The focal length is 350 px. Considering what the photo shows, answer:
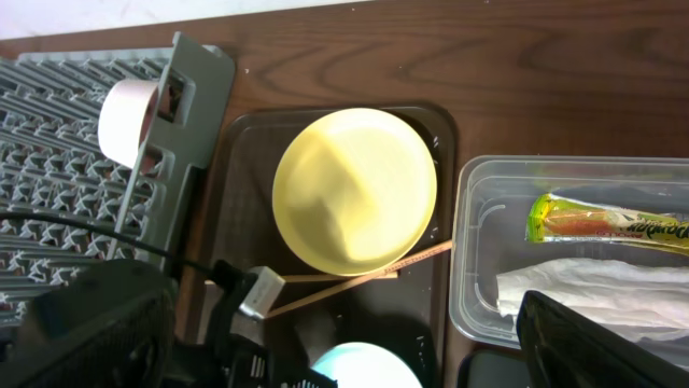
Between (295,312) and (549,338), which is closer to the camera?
(549,338)

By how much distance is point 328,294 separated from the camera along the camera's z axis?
1.237 feet

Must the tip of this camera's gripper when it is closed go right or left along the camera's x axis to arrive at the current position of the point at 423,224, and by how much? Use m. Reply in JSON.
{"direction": "right", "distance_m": 0.083}

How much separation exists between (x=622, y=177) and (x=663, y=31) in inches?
5.97

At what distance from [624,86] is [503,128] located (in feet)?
0.37

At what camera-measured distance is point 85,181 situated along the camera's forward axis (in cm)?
51.7

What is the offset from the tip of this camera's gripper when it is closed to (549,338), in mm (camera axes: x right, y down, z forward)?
(49, 0, -13)

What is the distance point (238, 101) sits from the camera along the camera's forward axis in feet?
1.58

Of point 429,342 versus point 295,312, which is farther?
point 295,312

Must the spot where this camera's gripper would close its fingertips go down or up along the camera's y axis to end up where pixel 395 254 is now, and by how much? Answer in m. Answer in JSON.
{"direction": "down", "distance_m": 0.028}

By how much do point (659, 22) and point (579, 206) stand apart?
0.669ft

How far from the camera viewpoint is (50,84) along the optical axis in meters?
0.62

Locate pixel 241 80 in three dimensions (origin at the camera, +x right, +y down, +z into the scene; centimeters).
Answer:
(-14.0, -15.7, 48.9)

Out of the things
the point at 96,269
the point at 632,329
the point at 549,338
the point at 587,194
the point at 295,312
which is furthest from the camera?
the point at 295,312

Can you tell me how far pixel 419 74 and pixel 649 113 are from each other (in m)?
0.22

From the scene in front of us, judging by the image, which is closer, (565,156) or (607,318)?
(607,318)

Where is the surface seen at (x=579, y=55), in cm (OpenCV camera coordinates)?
(23.9, -13.7, 34.7)

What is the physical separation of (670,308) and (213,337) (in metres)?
0.35

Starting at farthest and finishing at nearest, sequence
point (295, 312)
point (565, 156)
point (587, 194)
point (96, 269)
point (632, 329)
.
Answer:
point (295, 312) → point (565, 156) → point (587, 194) → point (632, 329) → point (96, 269)

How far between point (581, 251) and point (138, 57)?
628 mm

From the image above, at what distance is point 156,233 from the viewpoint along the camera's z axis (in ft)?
1.35

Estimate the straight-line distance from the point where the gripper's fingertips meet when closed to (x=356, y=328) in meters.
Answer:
0.28

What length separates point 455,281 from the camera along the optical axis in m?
0.33

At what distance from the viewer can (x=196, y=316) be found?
1.394 ft

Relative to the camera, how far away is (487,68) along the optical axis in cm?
37.6

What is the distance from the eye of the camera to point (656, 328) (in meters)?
0.27

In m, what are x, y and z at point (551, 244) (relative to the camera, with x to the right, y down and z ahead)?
(0.190, 0.047, 0.313)
